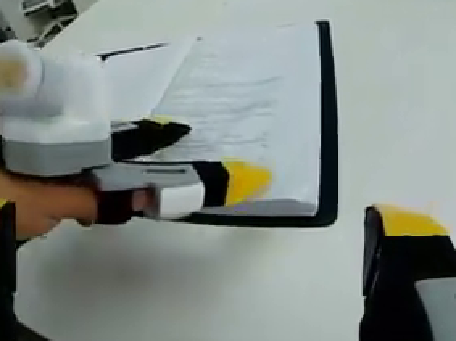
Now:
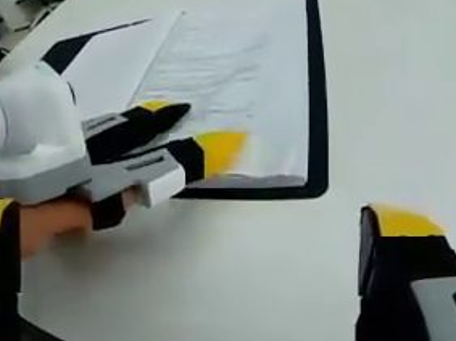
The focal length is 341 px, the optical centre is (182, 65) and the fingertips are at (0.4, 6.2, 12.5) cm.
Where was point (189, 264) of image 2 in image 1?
[204, 286]
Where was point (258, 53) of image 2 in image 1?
[273, 86]
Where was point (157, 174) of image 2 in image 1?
[173, 183]
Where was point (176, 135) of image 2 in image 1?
[195, 157]
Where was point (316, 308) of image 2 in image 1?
[324, 328]
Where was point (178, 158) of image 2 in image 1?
[200, 174]
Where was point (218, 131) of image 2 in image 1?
[234, 159]
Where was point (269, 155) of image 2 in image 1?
[284, 186]
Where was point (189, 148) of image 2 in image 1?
[212, 169]
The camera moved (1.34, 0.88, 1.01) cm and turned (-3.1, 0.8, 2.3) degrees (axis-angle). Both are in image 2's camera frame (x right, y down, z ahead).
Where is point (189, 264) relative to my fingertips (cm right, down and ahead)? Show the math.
In image 1: (204, 286)
Lens distortion: too large to triangulate
Depth by eye ≈ 20.0 cm
Right of the camera ≈ 0.5 cm
Down from the camera ≈ 13.3 cm
Offset = (right, down, depth) − fingertips = (0.5, 13.3, 20.0) − (0.4, 6.2, 12.5) = (0.1, 7.1, 7.5) cm
Between the fingers? no
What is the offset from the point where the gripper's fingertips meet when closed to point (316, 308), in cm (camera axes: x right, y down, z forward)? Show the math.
In image 1: (324, 328)
Lens distortion: too large to triangulate
Depth by eye ≈ 14.5 cm
Right of the camera ≈ 7.5 cm
Down from the camera ≈ 13.7 cm
Offset = (right, down, depth) − fingertips = (7.5, 13.7, 14.5) − (0.4, 6.2, 12.5) = (7.1, 7.5, 2.0) cm
Between the fingers? no
